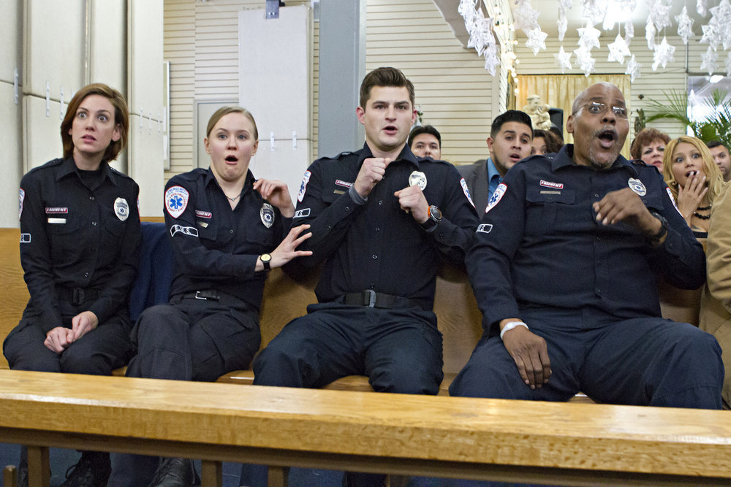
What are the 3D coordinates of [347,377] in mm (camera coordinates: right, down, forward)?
(-64, 475, 2236)

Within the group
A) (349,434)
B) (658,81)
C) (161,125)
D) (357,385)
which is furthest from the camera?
(658,81)

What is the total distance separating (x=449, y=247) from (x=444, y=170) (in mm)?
387

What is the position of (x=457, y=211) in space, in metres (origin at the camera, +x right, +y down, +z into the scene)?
(0.37, -0.13, 2.53)

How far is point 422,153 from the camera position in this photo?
4.62 metres

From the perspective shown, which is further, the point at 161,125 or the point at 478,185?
the point at 161,125

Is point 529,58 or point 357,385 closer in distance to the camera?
point 357,385

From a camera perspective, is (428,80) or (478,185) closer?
(478,185)

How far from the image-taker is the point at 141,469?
6.09ft

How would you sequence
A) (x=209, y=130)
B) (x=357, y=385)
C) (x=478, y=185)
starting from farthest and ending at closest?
1. (x=478, y=185)
2. (x=209, y=130)
3. (x=357, y=385)

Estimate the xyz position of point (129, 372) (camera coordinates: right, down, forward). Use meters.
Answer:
(-0.81, 0.44, 2.15)

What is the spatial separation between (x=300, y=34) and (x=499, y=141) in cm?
624

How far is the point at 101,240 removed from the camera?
254 centimetres

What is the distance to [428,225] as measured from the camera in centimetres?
232

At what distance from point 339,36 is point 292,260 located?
6.91 feet

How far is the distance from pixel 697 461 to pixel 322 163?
1.95 m

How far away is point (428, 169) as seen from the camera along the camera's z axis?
2.56 meters

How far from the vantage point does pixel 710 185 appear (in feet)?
11.8

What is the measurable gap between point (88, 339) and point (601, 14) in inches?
256

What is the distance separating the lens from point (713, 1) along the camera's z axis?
11.7m

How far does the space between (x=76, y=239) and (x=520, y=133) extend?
2711 mm

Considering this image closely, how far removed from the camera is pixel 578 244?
2234 mm

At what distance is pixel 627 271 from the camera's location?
2.20 metres
